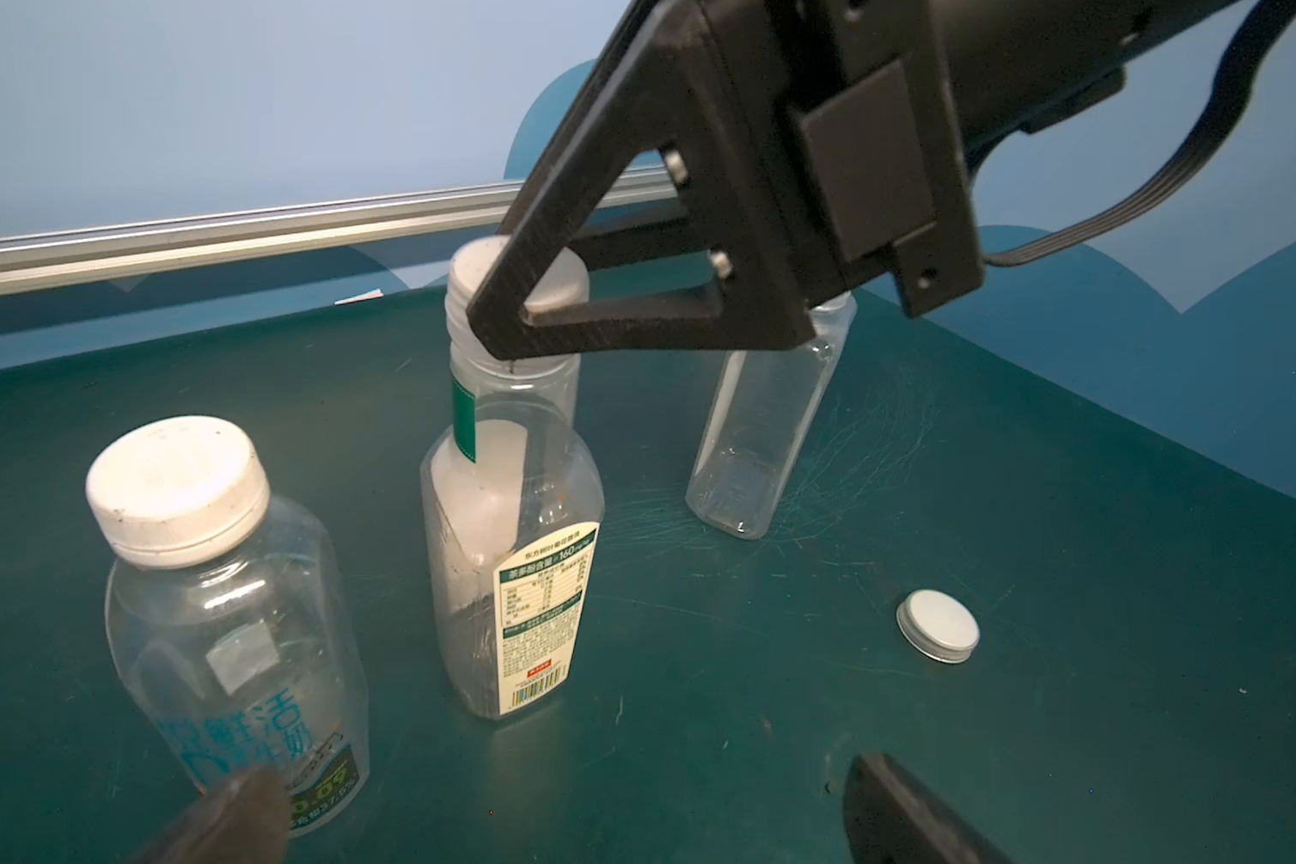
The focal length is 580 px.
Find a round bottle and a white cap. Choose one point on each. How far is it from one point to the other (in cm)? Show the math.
Round bottle: pixel (235, 647), depth ≈ 14.9 cm
White cap: pixel (179, 488), depth ≈ 13.3 cm
Difference in the image plane ≈ 4.0 cm
Depth difference = 14.9 − 13.3 = 1.6 cm
Distance = √(difference in the image plane² + depth difference²) = √(4.0² + 1.6²) = 4.3 cm
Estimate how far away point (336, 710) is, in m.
0.195
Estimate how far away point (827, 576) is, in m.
0.350
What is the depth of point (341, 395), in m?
0.427
